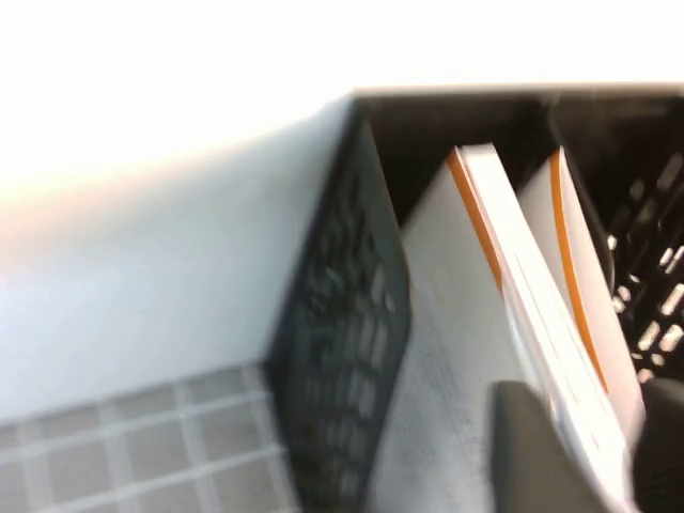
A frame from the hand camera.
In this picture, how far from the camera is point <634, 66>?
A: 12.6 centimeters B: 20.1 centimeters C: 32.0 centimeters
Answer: C
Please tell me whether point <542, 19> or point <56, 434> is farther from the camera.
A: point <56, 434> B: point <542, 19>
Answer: A
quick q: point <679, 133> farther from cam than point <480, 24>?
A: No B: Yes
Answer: B
